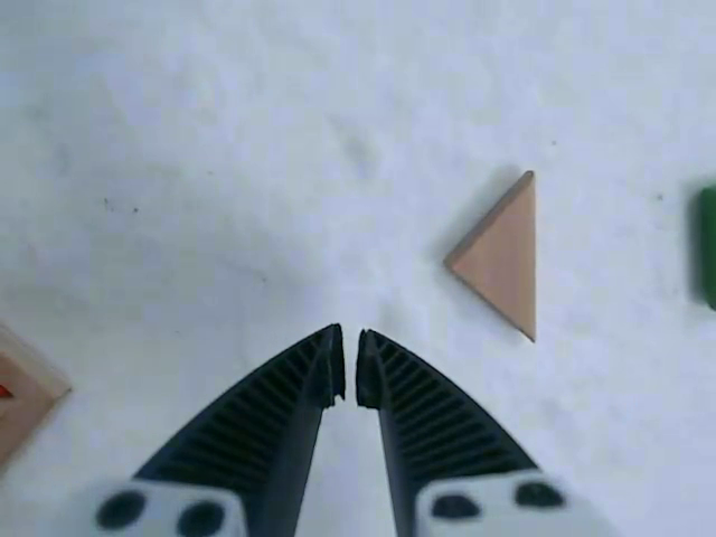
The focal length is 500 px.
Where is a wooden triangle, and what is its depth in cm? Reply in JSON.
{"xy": [501, 258], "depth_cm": 13.9}
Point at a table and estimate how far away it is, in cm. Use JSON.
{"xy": [223, 133], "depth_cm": 14.2}
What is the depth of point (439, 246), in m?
0.146
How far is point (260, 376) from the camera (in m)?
0.108
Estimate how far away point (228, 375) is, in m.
0.160
